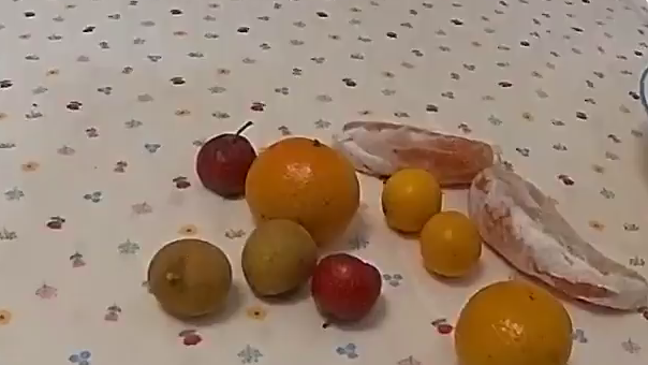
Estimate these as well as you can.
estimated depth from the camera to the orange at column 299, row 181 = 11 inches
